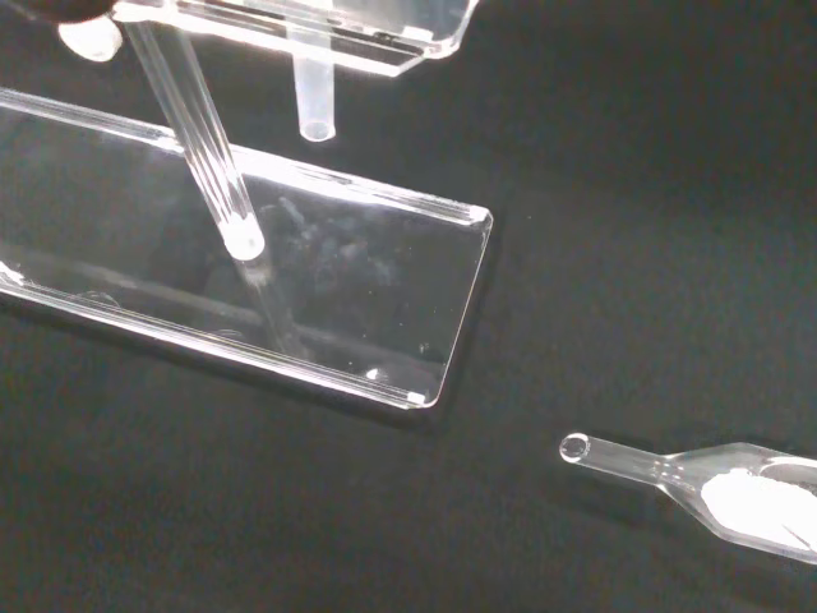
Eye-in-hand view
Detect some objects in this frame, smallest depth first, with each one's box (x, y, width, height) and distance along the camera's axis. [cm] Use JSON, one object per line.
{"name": "clear glass flask", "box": [559, 433, 258, 130], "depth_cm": 29.1}
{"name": "clear rectangular tray", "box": [0, 89, 493, 320], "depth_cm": 33.4}

